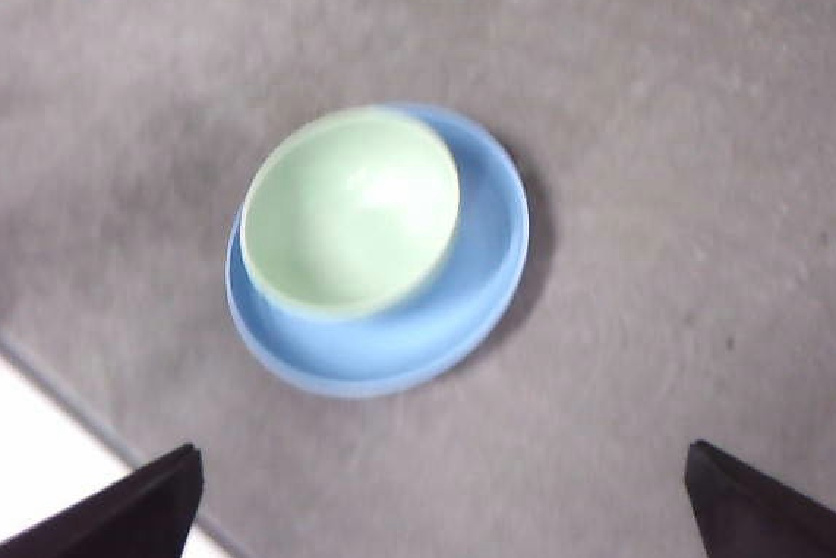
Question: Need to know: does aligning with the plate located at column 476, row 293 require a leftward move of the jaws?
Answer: no

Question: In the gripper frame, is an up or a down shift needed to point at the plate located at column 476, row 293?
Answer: down

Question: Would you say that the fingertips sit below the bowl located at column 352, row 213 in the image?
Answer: yes

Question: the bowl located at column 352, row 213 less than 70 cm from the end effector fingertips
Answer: yes

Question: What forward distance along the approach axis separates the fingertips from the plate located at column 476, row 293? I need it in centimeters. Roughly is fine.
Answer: 27 cm

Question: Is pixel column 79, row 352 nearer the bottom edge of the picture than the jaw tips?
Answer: no

